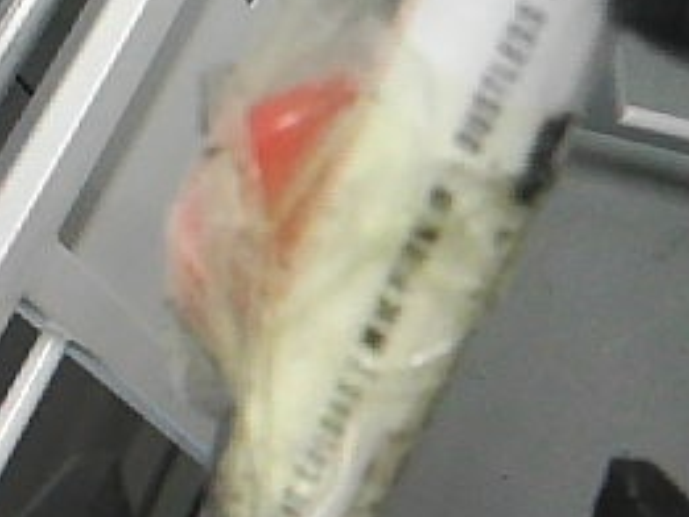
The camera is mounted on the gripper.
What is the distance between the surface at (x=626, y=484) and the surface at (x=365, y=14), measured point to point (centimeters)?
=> 4.5
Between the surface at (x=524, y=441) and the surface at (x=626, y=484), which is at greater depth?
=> surface at (x=524, y=441)
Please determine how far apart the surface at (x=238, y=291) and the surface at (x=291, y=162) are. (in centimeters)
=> 1.1
